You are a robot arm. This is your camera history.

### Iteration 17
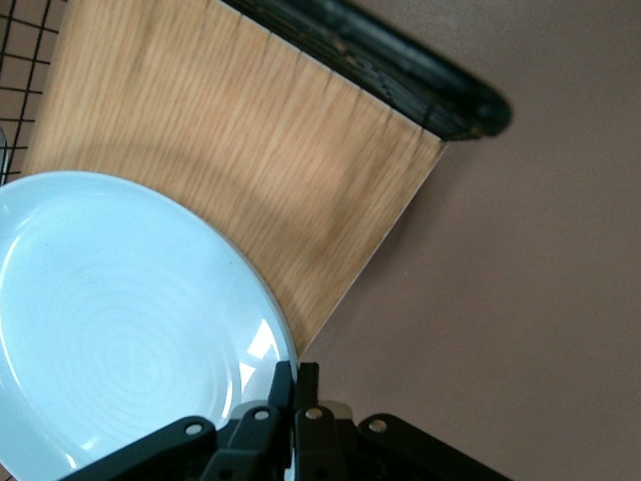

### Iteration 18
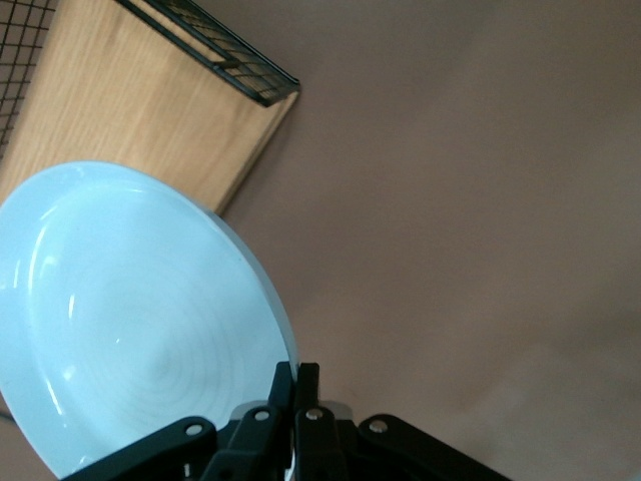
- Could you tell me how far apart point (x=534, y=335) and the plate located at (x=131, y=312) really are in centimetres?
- roughly 54cm
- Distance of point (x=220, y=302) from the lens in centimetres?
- roughly 17cm
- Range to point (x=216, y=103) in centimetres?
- roughly 27cm
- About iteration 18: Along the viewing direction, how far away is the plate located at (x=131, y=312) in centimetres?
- roughly 19cm
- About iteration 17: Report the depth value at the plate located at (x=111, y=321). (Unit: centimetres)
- roughly 18cm
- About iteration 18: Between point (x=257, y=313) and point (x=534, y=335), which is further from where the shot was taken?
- point (x=534, y=335)
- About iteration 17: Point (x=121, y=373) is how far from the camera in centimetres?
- roughly 19cm
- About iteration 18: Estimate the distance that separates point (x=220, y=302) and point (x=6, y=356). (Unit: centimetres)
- roughly 13cm
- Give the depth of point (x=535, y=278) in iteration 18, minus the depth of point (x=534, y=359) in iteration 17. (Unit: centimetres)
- 21cm
